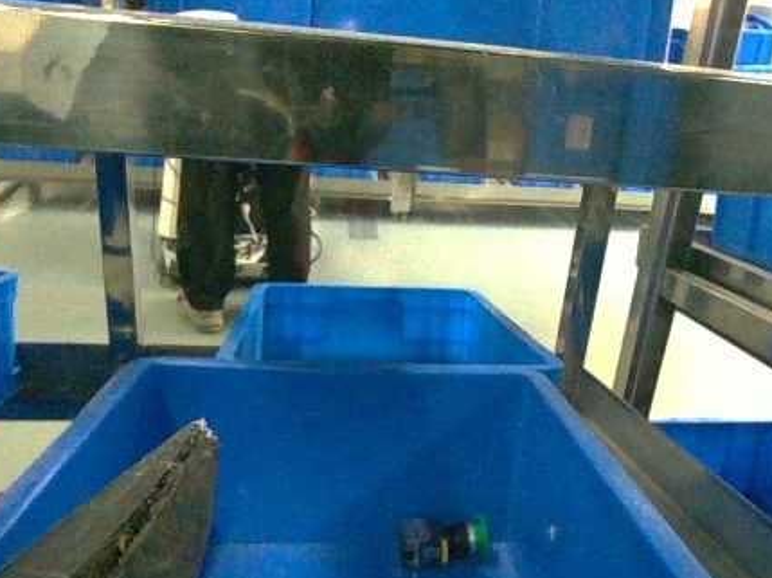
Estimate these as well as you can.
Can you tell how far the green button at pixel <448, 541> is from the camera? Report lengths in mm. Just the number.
625
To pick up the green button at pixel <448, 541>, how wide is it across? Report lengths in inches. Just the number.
1.5
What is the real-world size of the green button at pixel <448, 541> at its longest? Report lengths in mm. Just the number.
78
